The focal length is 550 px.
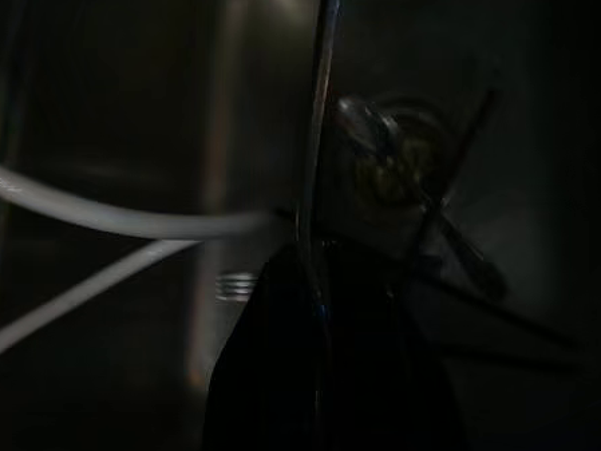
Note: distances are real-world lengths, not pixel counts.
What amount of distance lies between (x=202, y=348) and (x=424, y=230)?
181 mm

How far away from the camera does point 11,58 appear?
0.877ft

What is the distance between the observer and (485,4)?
1.212 feet

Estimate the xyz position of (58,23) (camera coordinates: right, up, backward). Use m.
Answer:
(-0.134, 0.112, -0.290)

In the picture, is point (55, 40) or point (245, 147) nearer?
point (55, 40)

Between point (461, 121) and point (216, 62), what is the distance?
0.197 m

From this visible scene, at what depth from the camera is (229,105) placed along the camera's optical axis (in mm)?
434

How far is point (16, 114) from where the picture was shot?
0.885ft

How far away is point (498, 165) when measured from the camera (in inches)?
13.81

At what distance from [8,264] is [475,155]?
281 mm

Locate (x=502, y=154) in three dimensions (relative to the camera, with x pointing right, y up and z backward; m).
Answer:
(0.128, 0.045, -0.350)

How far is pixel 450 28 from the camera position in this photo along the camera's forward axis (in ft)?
1.244

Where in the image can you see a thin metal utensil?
(324, 105)

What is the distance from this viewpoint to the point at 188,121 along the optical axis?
0.410 m

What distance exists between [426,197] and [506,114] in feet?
0.240

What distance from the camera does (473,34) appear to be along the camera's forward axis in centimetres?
37.2
